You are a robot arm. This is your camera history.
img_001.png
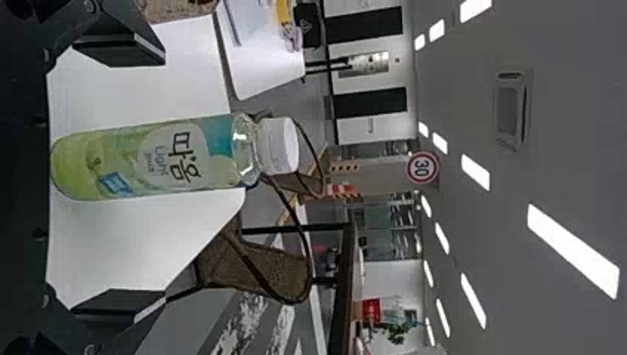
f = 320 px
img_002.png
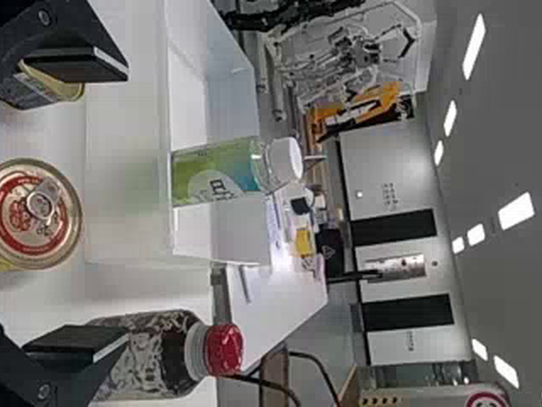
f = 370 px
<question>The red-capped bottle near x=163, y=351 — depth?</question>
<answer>28 centimetres</answer>
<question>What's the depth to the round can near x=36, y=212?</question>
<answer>27 centimetres</answer>
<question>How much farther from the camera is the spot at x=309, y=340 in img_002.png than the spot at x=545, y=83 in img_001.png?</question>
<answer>249 centimetres</answer>
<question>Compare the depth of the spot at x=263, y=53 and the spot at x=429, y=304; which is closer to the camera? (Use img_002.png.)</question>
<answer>The spot at x=263, y=53</answer>
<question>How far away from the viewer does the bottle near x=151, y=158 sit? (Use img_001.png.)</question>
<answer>22 centimetres</answer>
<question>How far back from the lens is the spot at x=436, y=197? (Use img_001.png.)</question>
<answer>782 centimetres</answer>
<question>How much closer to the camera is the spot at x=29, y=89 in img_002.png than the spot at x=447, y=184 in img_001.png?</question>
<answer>655 centimetres</answer>
